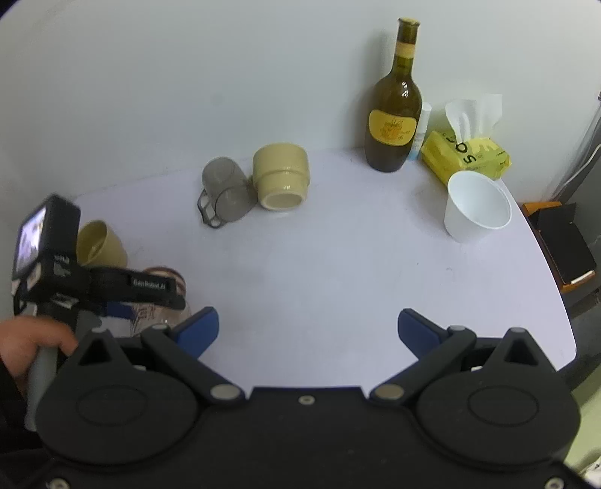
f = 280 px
Can you measure pixel (181,102) to pixel (483,144), in centimeters?
The estimated distance from pixel (483,144) to pixel (181,102) is 55.8cm.

Depth reading at pixel (462,119), in centimeters?
The distance between the camera and pixel (462,119) comes out to 42.0cm.

What is the Euclidean distance between pixel (379,163) and pixel (529,246), in centimeters?
Straight-line distance, pixel (379,163) to pixel (529,246): 33.6cm.

Work out which of pixel (361,399) and pixel (163,142) is closer to the camera.
Of pixel (361,399) and pixel (163,142), the lower depth value goes to pixel (361,399).

